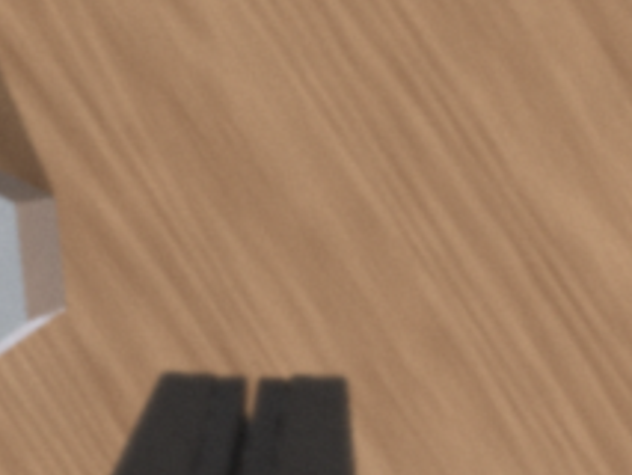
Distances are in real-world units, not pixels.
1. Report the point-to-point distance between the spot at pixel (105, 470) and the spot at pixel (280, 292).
3.5 cm
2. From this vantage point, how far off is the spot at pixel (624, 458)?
15.3 cm
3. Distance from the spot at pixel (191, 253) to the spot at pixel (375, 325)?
2.6 cm
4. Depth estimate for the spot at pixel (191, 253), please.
16.0 cm
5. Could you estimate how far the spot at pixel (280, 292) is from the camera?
15.8 cm
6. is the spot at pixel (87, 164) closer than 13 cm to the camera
No
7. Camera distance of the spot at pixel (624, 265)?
15.1 cm
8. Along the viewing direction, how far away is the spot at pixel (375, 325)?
15.7 cm
